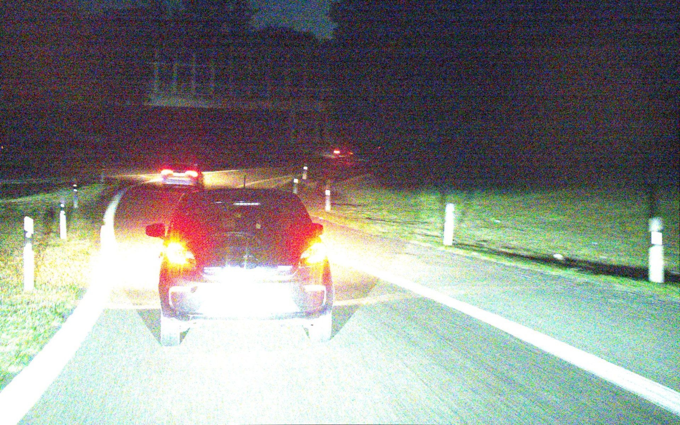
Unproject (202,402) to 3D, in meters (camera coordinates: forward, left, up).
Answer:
(8.46, 0.94, -1.34)

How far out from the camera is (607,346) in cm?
1133

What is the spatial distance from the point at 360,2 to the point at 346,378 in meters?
64.1

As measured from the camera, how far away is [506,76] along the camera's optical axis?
1914 inches

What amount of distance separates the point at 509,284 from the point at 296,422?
10.8m

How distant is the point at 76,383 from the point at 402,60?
140 feet

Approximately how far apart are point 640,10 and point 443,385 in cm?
4047

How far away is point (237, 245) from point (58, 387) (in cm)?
193

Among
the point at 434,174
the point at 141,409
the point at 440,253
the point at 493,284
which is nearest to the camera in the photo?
the point at 141,409

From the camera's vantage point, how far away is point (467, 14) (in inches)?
1929

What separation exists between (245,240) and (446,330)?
3.11m

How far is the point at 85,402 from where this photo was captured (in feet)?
28.2

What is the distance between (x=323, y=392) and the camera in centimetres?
890

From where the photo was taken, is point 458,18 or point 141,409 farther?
point 458,18

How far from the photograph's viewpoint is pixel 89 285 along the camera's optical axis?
17.1 metres

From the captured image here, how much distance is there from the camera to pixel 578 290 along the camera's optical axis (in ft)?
57.4

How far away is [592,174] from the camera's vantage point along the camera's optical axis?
161 feet

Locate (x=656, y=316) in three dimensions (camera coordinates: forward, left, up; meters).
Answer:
(14.04, -3.68, -1.25)

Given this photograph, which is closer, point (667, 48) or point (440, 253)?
point (440, 253)

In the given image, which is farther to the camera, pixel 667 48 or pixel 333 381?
pixel 667 48

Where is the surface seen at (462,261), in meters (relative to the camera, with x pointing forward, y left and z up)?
(23.46, -2.42, -1.02)

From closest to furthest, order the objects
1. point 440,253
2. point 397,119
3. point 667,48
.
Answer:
point 440,253 < point 667,48 < point 397,119

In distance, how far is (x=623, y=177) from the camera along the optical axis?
1858 inches
